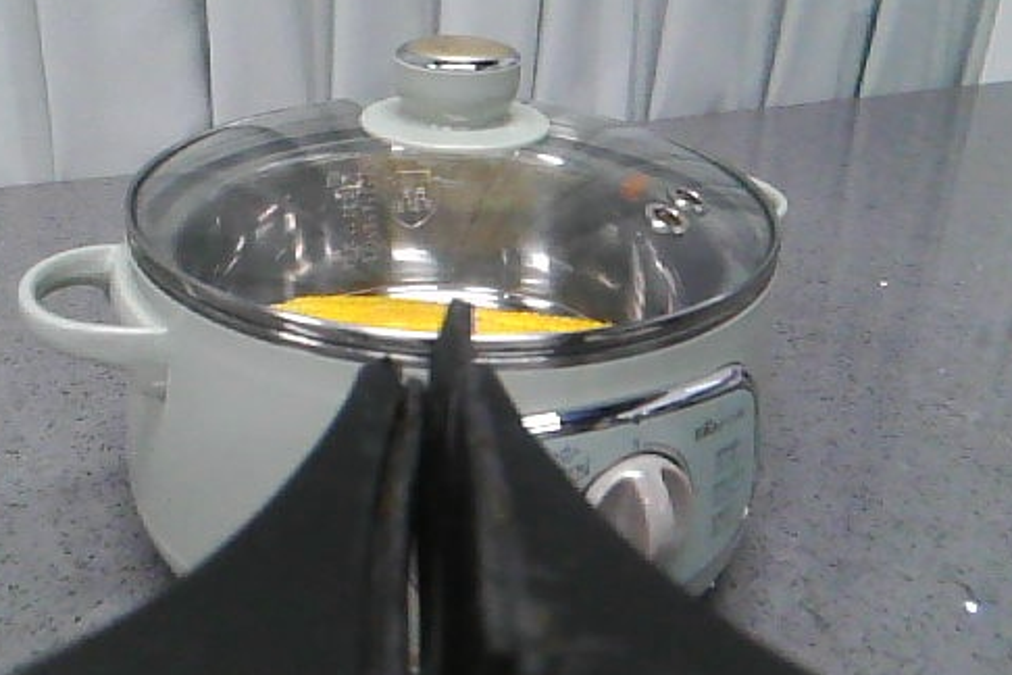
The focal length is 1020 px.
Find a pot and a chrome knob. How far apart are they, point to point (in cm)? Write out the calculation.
Pot: pixel (292, 415), depth ≈ 29.8 cm
Chrome knob: pixel (454, 63), depth ≈ 35.8 cm
Gap across the image ≈ 12.1 cm
Depth gap = 35.8 - 29.8 = 6.0 cm
Total distance = sqrt(gap across the image^2 + depth gap^2) = sqrt(12.1^2 + 6.0^2) = 13.5 cm
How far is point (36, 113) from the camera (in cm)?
74.1
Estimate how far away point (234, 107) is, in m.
0.79
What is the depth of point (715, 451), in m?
0.32
